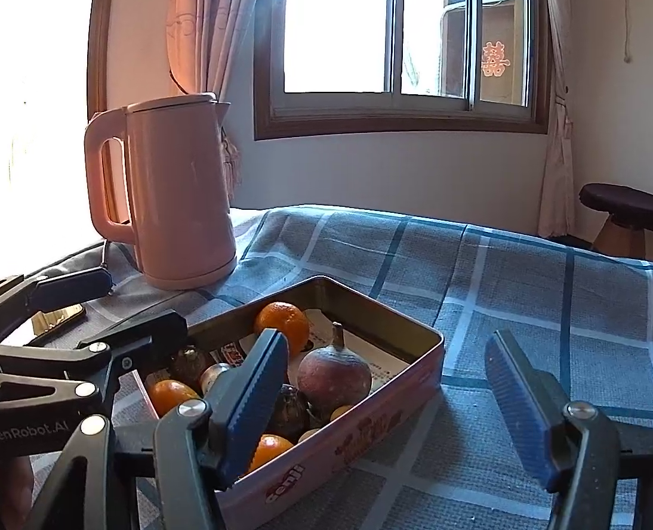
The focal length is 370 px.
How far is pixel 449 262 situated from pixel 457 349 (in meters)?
0.125

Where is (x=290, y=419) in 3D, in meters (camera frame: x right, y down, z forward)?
(-0.026, 0.100, 0.223)

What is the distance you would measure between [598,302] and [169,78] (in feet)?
3.810

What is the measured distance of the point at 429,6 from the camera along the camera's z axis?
134.5cm

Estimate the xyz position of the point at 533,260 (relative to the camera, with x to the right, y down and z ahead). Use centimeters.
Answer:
(22.7, -0.2, 35.8)

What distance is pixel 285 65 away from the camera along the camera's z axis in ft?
3.713

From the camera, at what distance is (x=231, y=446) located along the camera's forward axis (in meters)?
0.078

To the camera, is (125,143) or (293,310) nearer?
(293,310)

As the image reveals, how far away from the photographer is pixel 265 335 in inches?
4.73

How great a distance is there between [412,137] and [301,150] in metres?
0.512

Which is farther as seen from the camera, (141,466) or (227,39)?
(227,39)

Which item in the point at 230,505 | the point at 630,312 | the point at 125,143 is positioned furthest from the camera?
the point at 125,143

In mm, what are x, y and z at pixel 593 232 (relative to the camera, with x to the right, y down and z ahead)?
(1741, -193, 1937)

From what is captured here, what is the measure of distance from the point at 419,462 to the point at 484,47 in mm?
2061

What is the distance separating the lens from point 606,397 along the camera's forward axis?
0.220 m

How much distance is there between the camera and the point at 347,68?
1301 millimetres

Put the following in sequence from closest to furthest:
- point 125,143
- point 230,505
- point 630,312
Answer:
1. point 230,505
2. point 630,312
3. point 125,143

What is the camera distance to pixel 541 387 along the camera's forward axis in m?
0.083

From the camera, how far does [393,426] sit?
23.4 centimetres

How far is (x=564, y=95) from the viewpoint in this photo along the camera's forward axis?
175.9 centimetres

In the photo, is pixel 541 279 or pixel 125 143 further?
pixel 125 143

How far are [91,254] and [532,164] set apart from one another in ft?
7.484

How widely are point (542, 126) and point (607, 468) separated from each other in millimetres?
2411
